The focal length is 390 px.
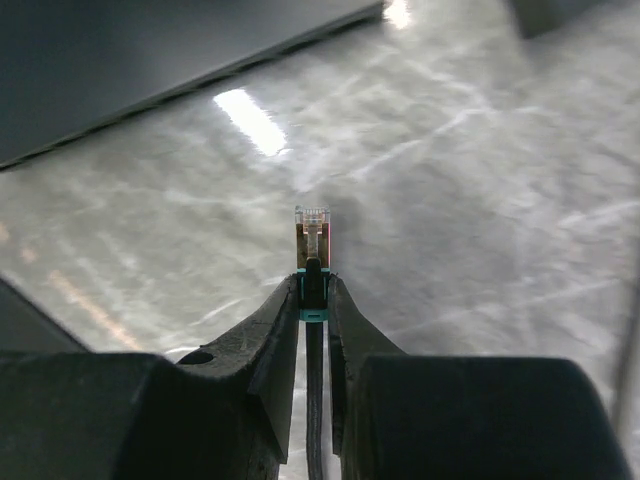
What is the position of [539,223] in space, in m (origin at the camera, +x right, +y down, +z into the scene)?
(0.078, -0.005, 0.144)

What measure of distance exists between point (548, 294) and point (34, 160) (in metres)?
0.212

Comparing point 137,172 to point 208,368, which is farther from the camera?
point 137,172

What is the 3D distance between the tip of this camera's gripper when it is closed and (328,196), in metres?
0.035

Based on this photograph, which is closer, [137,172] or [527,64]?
[527,64]

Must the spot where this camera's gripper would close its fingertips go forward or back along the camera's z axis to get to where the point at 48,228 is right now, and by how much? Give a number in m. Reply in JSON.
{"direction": "forward", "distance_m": 0.019}

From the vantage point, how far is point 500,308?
158 mm

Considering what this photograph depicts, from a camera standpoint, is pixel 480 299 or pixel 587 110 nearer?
pixel 587 110

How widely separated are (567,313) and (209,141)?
15.5 cm

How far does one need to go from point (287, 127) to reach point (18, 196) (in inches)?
4.73

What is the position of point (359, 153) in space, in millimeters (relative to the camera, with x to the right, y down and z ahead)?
(11, -31, 143)

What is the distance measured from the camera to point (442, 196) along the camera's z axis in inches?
5.70

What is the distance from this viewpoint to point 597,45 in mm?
123

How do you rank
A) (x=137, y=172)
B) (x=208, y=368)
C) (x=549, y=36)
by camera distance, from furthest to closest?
(x=137, y=172), (x=549, y=36), (x=208, y=368)

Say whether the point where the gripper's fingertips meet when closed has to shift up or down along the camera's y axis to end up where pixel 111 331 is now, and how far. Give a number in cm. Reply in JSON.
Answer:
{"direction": "down", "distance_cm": 2.6}

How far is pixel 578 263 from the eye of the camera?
0.485 ft

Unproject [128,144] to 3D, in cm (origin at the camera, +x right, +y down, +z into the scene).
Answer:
(-7.7, -3.6, 15.1)

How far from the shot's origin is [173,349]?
0.600 ft

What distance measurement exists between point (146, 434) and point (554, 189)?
5.80 inches

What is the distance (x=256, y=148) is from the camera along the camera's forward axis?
0.146m

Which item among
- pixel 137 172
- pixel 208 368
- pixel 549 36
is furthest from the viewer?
pixel 137 172

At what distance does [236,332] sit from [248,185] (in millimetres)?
73

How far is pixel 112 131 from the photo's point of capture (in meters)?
0.150

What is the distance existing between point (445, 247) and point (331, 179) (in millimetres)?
51

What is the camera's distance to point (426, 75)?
0.131m

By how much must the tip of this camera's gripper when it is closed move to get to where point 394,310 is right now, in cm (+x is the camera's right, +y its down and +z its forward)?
(3.3, 1.2, 1.4)

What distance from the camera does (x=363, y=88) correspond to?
0.443 ft
